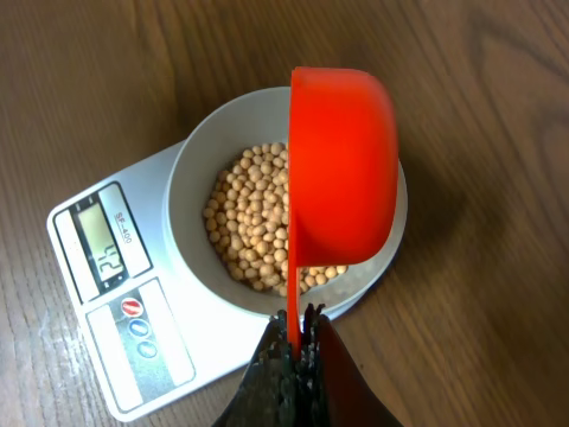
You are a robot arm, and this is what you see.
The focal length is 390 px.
Measure the white bowl at (187, 167) to the red scoop at (341, 167), straight line.
About 132 mm.
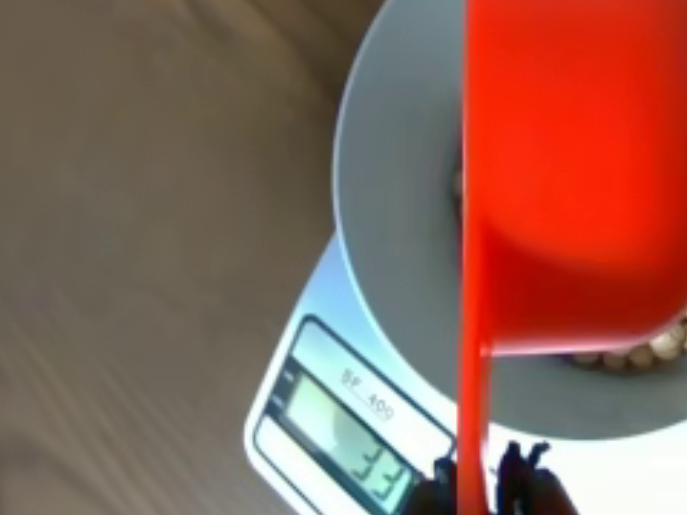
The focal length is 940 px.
Measure pixel (67, 185) to the bowl at (409, 107), straight line.
About 230 mm.
